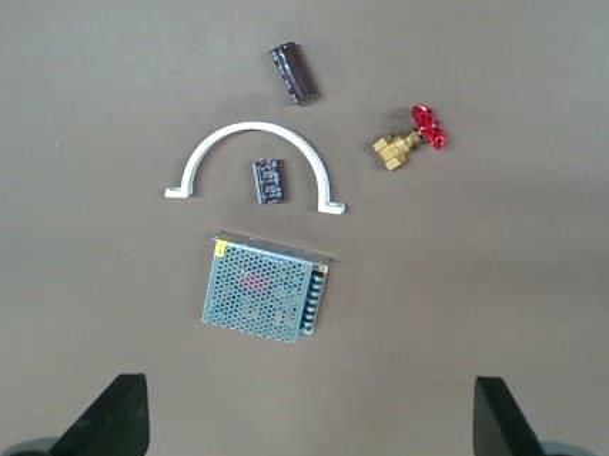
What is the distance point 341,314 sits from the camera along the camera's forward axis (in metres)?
0.66

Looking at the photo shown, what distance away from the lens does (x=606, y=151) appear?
57.6cm

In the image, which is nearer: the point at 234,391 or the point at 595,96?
the point at 595,96

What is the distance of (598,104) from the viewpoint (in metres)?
0.57

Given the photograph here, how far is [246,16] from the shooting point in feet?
1.94

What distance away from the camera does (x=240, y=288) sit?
630 mm

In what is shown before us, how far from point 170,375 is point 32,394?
0.597 ft

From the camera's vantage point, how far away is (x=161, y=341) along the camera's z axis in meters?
0.69

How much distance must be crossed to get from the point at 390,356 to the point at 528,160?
0.28m

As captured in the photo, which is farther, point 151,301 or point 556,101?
point 151,301

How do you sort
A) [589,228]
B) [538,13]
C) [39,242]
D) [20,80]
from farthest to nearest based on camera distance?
[39,242]
[20,80]
[589,228]
[538,13]

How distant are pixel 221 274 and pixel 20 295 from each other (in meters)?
0.26

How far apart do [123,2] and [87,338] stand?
39.9 cm

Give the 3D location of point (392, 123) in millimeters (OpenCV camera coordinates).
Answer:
(98, -116, 598)

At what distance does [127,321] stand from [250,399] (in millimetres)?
177

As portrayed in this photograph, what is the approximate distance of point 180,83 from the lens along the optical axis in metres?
0.62

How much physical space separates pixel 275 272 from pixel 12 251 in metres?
0.33

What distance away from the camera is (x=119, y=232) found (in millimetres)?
666

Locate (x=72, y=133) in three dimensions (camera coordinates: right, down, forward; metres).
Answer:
(-0.265, -0.109, 0.646)

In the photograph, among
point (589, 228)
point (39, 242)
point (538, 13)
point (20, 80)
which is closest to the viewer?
point (538, 13)

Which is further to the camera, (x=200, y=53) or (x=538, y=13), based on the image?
(x=200, y=53)

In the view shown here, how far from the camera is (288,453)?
2.309ft

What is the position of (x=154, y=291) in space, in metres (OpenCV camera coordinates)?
(-0.177, 0.075, 0.677)
